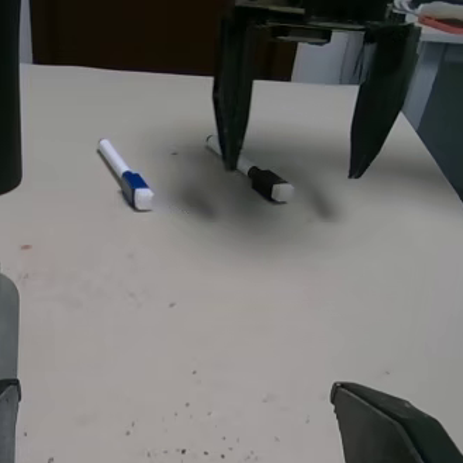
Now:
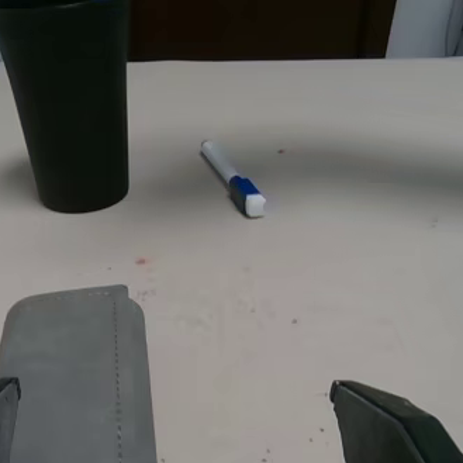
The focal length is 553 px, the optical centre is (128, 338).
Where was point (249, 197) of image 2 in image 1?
[138, 191]
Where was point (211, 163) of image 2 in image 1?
[107, 160]
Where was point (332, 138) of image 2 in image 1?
hidden
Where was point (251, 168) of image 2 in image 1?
[142, 165]
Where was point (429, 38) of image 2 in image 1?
[327, 78]
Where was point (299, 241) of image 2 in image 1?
[183, 234]
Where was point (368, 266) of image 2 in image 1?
[246, 258]
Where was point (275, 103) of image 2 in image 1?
[174, 111]
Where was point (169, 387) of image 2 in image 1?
[41, 365]
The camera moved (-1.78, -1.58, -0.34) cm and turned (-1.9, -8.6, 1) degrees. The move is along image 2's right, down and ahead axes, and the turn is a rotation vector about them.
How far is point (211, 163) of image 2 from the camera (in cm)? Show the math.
In image 1: (107, 160)
Lens distortion: small
Without the rotation = (107, 160) rotated by (1.9, 8.6, -1) degrees = (187, 138)
Parallax in y = 138 - 163 = -25 px
Pixels from centre = 138 - 338 = -200 px
Depth = (focal length * move down - pixels from centre * move ahead) / parallax = (553 * (-1.58) - (-200) * (-0.34)) / (-25) = (-873.74 - 68) / (-25) = -941.74 / (-25) = 37.7 cm
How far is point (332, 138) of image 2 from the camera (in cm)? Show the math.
In image 1: hidden, so can't triangulate
Depth ~ 40.3 cm
